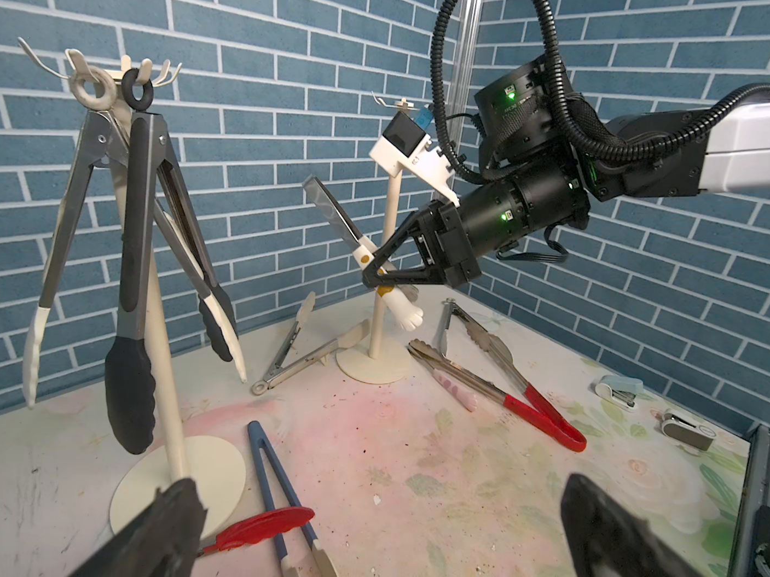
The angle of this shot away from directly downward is 63°.
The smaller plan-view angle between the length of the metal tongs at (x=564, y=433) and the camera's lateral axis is 39°.
